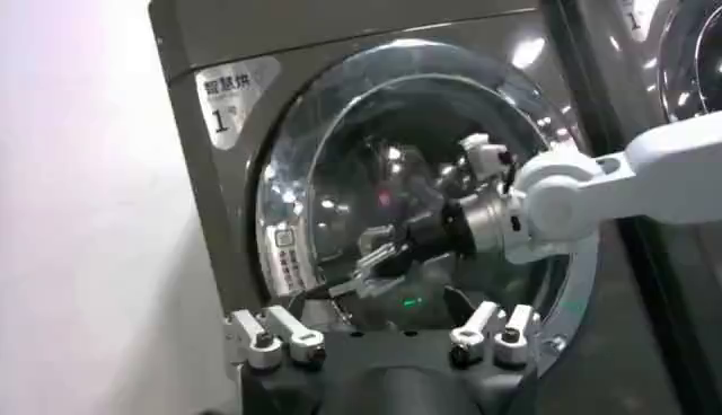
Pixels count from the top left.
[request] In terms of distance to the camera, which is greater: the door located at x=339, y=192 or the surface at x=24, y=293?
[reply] That would be the surface at x=24, y=293.
